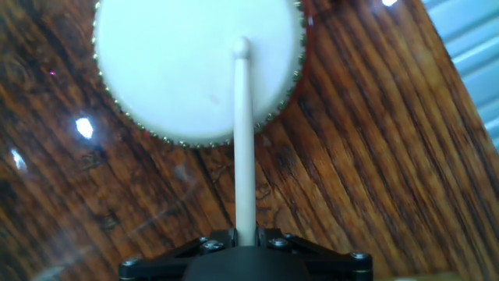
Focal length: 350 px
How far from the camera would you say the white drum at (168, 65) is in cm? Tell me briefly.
The white drum at (168, 65) sits 26.6 centimetres from the camera.

